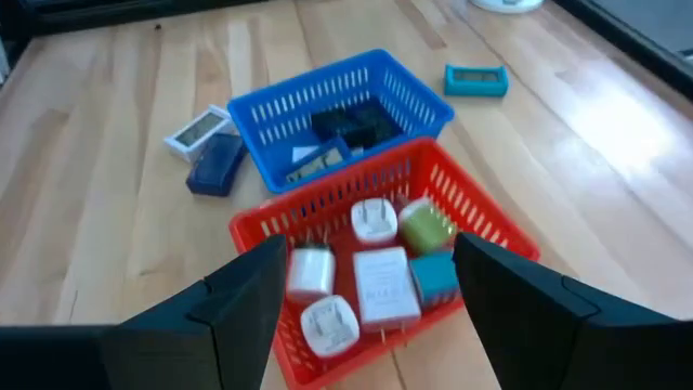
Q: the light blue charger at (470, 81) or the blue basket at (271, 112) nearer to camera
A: The blue basket
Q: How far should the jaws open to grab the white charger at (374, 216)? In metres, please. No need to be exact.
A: 0.03 metres
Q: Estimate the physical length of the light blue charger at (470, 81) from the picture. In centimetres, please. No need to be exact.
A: 6 centimetres
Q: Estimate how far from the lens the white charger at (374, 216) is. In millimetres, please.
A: 241 millimetres
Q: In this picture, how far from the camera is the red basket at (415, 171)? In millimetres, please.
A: 269 millimetres
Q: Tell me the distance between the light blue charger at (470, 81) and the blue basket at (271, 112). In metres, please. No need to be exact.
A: 0.21 metres
